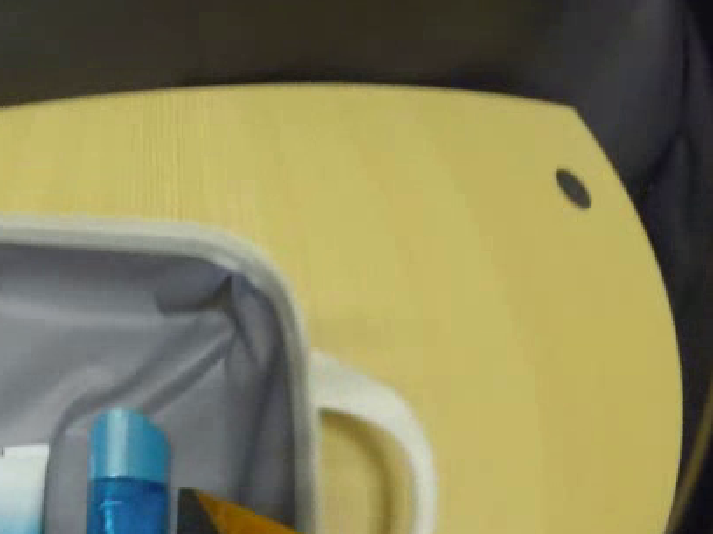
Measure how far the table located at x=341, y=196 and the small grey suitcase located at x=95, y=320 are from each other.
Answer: Around 0.213 metres.
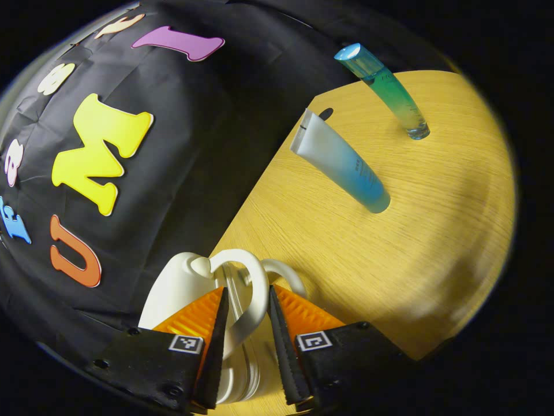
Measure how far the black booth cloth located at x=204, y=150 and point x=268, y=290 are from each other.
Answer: Around 0.349 metres.
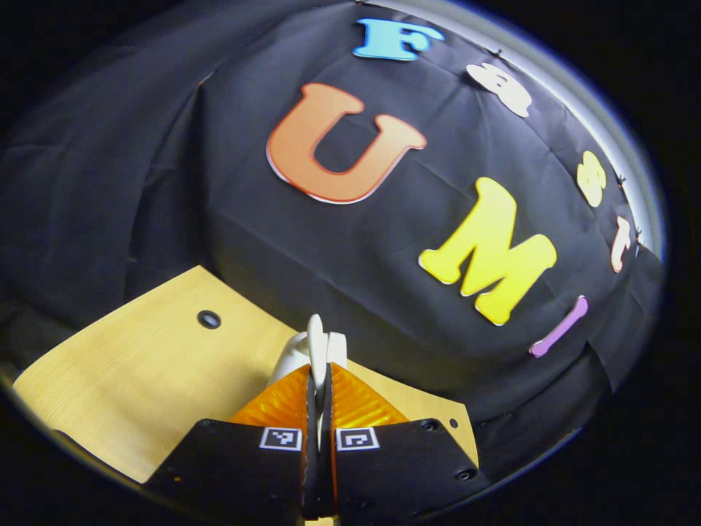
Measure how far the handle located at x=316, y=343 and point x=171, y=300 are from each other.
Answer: Around 0.402 metres.
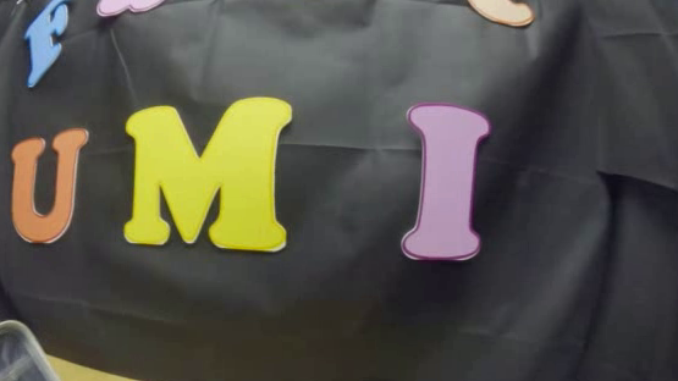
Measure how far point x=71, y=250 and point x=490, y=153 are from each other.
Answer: Around 0.911 metres.
